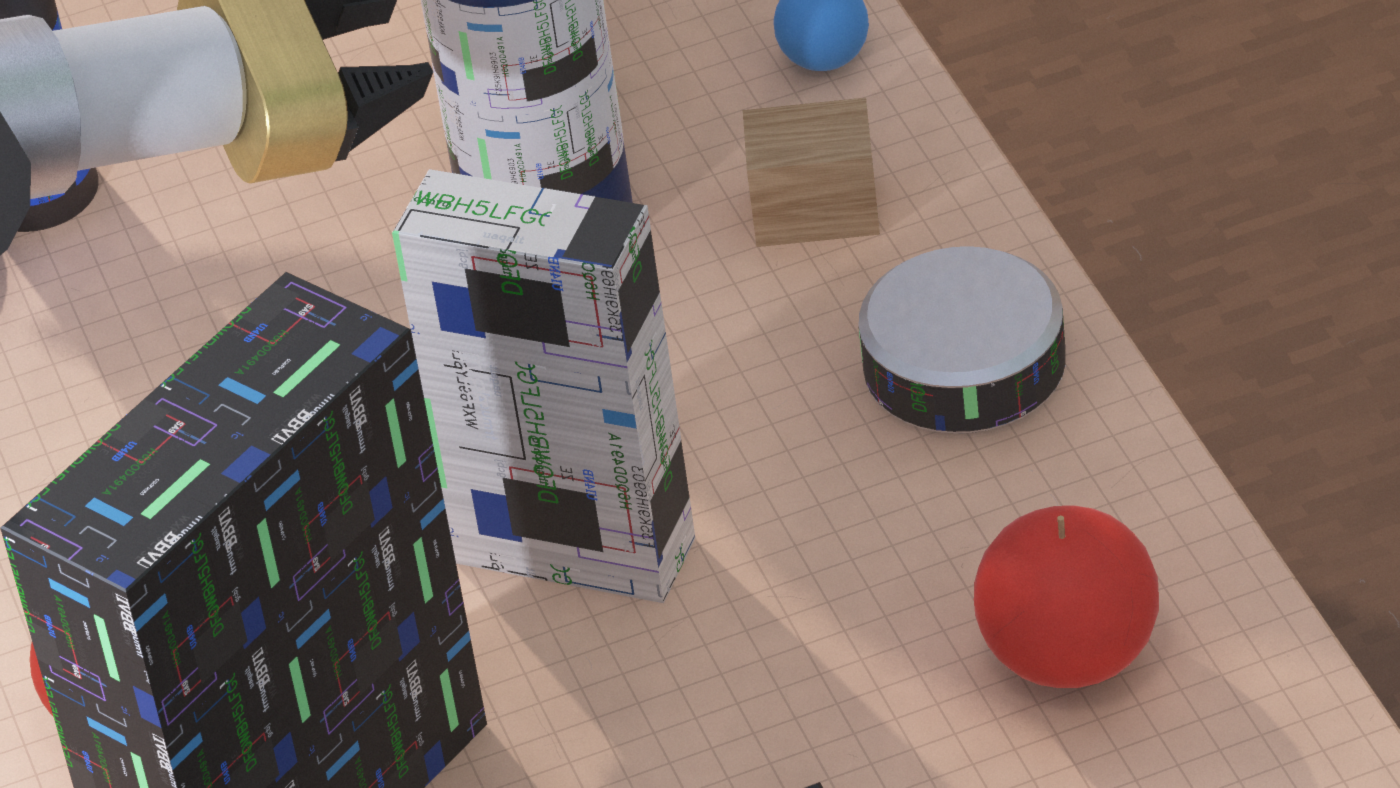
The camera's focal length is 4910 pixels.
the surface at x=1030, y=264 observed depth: 2.1m.
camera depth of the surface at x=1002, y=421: 2.0m.
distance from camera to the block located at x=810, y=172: 2.1m.
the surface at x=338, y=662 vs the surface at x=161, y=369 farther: The surface at x=161, y=369.
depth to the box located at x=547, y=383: 1.9m.
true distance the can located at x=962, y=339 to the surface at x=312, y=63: 0.3m.
